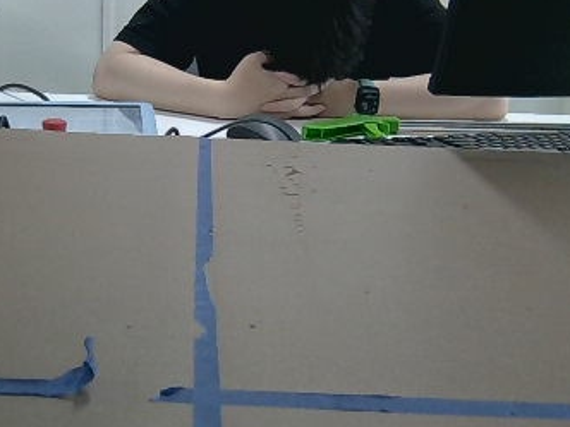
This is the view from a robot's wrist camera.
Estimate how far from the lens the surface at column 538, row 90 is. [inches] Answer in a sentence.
Looking through the camera, the surface at column 538, row 90 is about 30.9 inches away.
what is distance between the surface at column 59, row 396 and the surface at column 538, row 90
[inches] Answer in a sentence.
The straight-line distance between the surface at column 59, row 396 and the surface at column 538, row 90 is 24.5 inches.
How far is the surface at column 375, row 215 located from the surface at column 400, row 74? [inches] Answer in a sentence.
Going straight from the surface at column 375, row 215 to the surface at column 400, row 74 covers 35.0 inches.
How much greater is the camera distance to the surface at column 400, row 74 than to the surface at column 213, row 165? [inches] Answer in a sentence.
Measured from the camera, the surface at column 400, row 74 sits behind the surface at column 213, row 165 by 30.3 inches.
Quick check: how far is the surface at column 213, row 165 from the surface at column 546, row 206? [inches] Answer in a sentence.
The Euclidean distance from the surface at column 213, row 165 to the surface at column 546, row 206 measures 9.2 inches.
